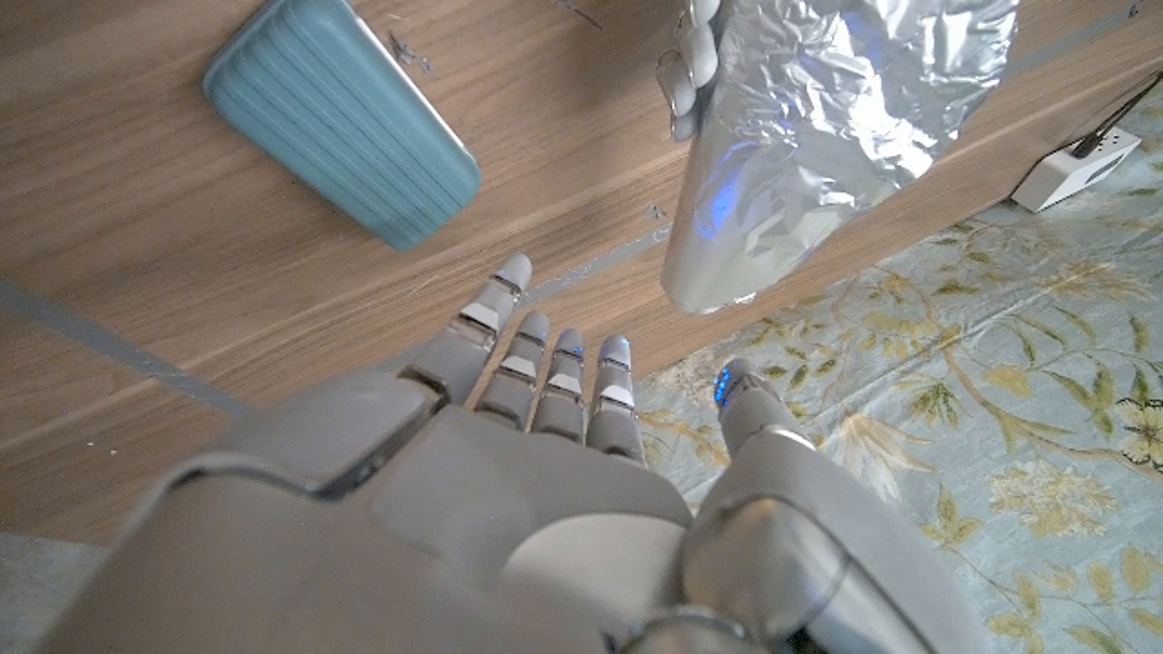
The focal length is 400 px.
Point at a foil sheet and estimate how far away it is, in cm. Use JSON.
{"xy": [820, 126], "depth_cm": 18.2}
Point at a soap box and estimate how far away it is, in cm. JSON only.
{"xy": [346, 118], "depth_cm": 20.2}
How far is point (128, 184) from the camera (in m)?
0.224
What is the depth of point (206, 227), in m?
0.254
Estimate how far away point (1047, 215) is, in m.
0.654
